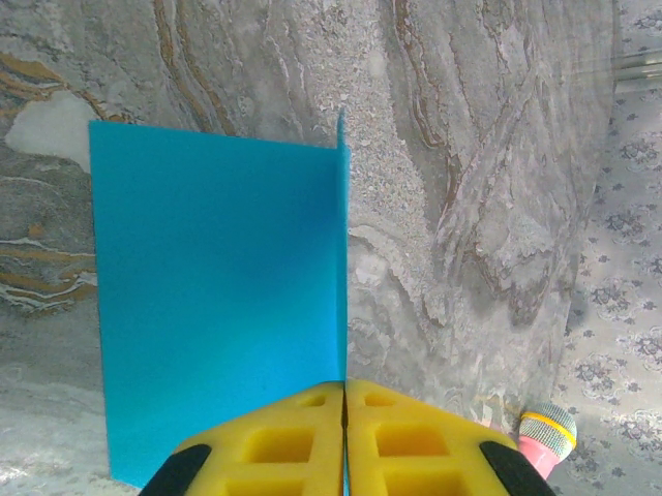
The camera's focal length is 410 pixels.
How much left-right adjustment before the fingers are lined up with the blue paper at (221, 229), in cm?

left: 3.5

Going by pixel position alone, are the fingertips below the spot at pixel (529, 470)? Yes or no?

No.

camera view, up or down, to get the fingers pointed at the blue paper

up

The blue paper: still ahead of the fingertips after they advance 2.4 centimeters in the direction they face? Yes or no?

Yes.

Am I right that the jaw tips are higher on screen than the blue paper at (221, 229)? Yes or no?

No.

